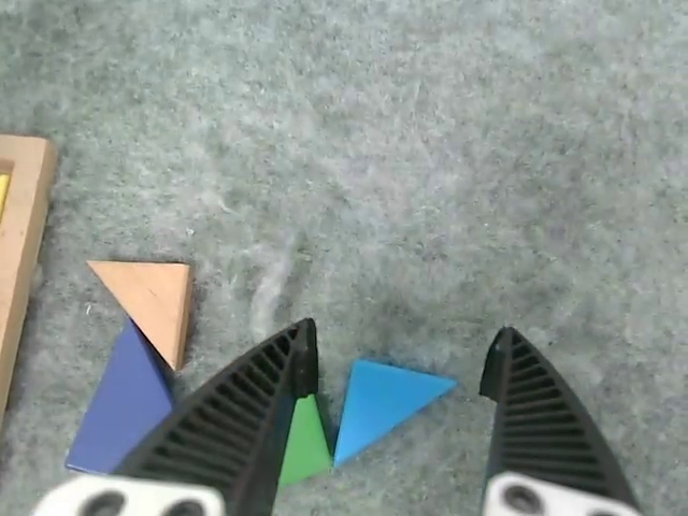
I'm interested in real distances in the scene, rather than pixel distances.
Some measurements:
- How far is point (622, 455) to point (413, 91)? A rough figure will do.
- About 6 inches
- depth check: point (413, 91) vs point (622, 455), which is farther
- Point (413, 91)
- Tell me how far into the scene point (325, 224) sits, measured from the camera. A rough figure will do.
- About 7 inches
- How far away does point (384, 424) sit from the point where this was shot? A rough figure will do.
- About 6 inches
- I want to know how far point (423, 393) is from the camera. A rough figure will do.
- About 6 inches
